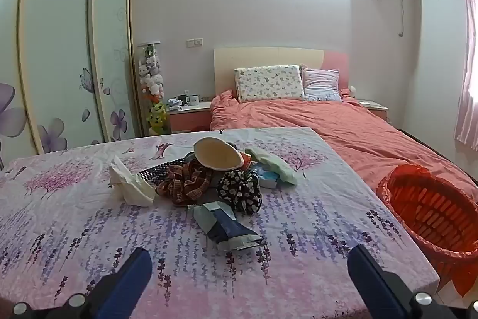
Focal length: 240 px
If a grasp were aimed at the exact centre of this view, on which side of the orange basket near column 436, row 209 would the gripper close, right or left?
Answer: left
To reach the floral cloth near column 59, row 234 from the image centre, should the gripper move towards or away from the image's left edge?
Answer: towards
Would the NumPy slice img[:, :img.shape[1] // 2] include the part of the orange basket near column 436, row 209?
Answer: no
